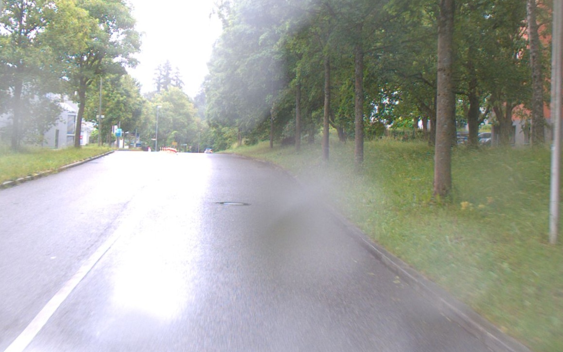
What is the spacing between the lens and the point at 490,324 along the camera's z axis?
20.7 ft

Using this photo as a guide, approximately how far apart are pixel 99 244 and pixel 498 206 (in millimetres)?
6655

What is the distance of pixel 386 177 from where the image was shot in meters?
21.4

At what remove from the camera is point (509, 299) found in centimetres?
695

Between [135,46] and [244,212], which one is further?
[135,46]

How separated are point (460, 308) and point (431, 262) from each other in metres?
1.65

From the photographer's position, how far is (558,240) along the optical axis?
9.32 m

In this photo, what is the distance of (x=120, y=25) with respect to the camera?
50.4m

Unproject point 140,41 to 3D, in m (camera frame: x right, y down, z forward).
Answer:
(-9.18, -8.38, 50.43)

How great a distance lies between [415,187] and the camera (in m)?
15.8

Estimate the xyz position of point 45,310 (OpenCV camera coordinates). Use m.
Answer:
(-1.90, 1.04, 6.31)

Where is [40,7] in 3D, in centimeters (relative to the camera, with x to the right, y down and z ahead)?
(-1226, -815, 3885)

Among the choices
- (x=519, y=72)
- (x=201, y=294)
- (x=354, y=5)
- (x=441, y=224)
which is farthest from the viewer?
(x=519, y=72)

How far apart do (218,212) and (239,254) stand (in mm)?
4711

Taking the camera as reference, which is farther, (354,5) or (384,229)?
(354,5)

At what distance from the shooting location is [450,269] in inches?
322

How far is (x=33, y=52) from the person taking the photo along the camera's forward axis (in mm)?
37884

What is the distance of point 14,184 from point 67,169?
7.76 meters

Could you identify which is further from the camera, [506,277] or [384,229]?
[384,229]

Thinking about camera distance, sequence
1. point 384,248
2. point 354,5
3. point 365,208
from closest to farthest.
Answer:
point 384,248, point 365,208, point 354,5

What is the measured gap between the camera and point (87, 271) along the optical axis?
806 centimetres

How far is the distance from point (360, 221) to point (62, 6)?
3175 cm

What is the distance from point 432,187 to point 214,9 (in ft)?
170
